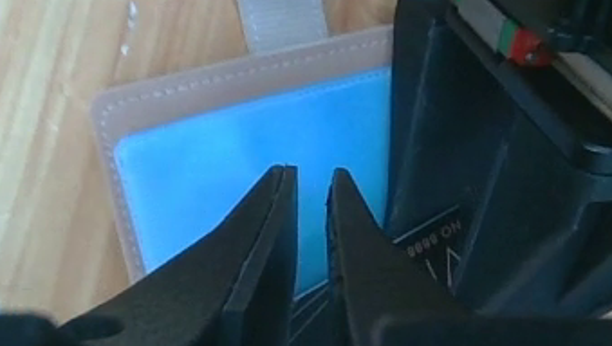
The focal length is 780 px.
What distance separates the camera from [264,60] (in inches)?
7.68

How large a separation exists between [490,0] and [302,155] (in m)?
0.064

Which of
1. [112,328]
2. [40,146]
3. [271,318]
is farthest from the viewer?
[40,146]

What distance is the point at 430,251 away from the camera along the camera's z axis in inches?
7.72

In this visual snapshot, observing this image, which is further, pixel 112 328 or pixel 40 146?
pixel 40 146

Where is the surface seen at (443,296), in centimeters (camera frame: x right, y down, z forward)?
(1.5, 1.3, 8.7)

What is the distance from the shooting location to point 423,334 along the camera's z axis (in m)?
0.034

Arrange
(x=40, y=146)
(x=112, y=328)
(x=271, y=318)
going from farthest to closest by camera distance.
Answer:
(x=40, y=146) → (x=271, y=318) → (x=112, y=328)

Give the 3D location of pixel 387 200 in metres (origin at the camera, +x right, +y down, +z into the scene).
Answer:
(0.021, 0.007, 0.204)

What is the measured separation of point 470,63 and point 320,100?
0.038 meters

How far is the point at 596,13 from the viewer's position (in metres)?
0.134

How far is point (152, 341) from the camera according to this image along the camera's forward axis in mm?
71

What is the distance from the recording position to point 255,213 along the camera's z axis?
119 millimetres

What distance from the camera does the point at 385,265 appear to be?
96mm

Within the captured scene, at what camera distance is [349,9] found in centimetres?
20.1

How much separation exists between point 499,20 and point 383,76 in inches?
2.03

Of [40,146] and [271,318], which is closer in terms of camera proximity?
[271,318]

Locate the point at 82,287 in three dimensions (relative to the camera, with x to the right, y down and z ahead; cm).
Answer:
(-5.4, 2.7, 19.4)

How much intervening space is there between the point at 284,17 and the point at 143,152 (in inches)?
1.91

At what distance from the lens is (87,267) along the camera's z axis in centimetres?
19.4

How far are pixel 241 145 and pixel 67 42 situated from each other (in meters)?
0.047

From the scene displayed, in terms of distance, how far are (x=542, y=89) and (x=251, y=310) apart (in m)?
0.071
